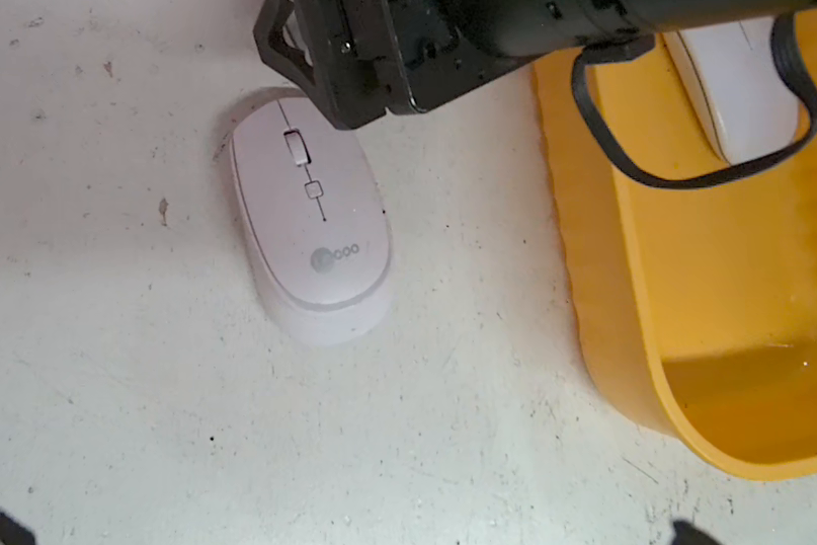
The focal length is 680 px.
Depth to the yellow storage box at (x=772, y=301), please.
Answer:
13.4 in
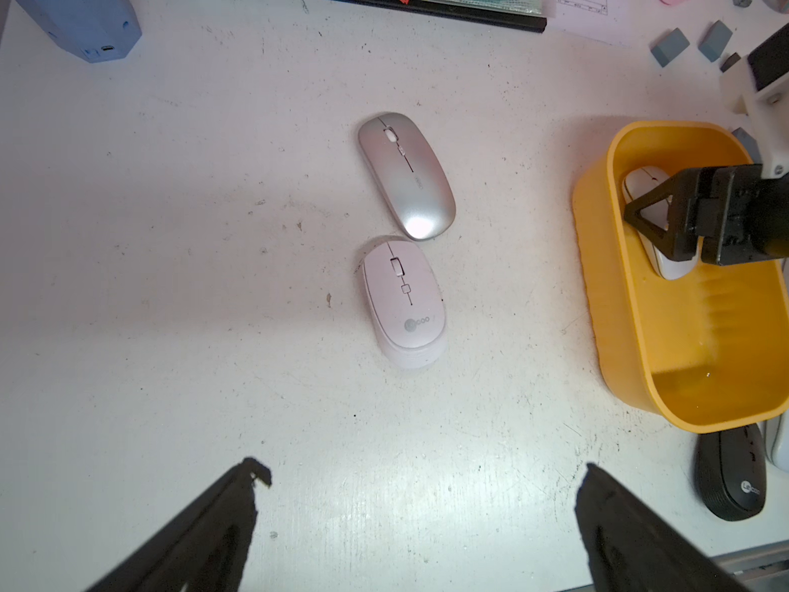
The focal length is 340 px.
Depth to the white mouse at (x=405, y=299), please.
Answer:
10.3 in
